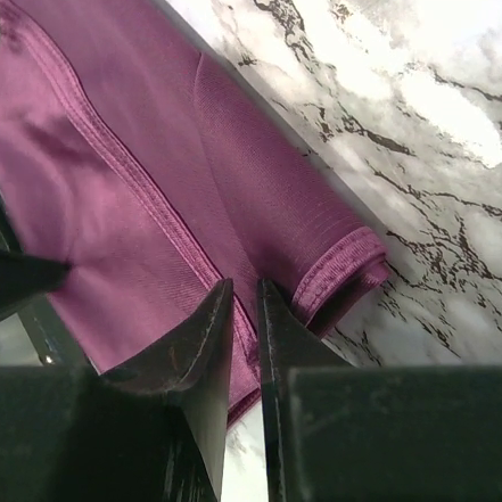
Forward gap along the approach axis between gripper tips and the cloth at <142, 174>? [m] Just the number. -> 0.056
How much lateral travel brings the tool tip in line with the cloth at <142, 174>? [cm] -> left by 4.4
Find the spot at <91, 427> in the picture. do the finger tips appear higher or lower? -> higher
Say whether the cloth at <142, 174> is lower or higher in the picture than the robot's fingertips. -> higher
